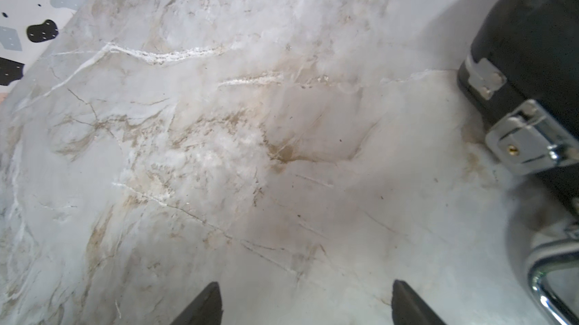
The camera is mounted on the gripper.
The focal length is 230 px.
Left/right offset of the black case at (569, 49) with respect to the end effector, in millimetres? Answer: right 88 millimetres
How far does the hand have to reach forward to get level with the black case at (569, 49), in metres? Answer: 0.024 metres
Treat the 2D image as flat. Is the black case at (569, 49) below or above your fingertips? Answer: above
